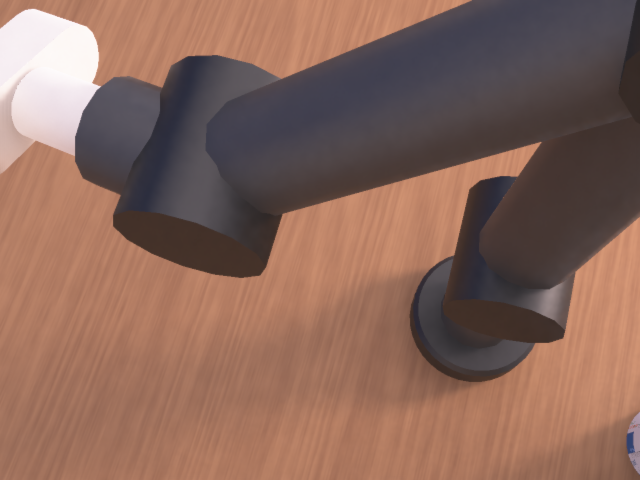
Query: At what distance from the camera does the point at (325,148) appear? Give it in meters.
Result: 0.369 meters
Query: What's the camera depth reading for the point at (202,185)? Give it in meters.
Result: 0.404 meters
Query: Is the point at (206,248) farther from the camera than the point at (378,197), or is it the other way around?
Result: the point at (378,197)
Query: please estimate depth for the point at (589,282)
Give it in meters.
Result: 0.761 meters
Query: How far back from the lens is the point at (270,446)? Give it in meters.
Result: 0.707 meters
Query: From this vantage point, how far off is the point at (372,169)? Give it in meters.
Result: 0.369 meters
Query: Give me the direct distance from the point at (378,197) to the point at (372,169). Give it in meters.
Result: 0.420 meters
